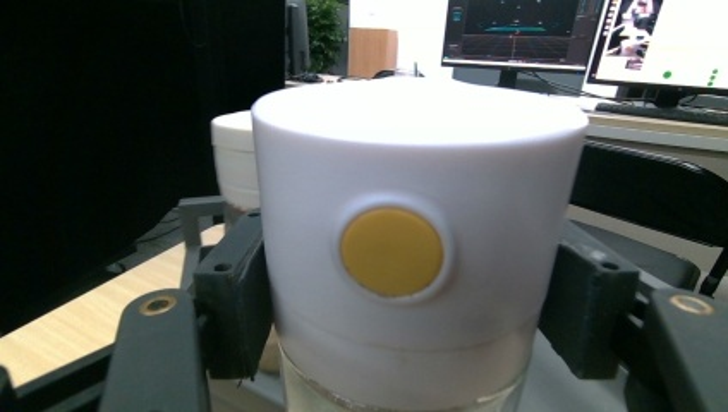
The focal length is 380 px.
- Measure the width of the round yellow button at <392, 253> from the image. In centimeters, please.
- 1.6 centimeters
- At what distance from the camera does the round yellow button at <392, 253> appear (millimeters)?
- 57 millimeters
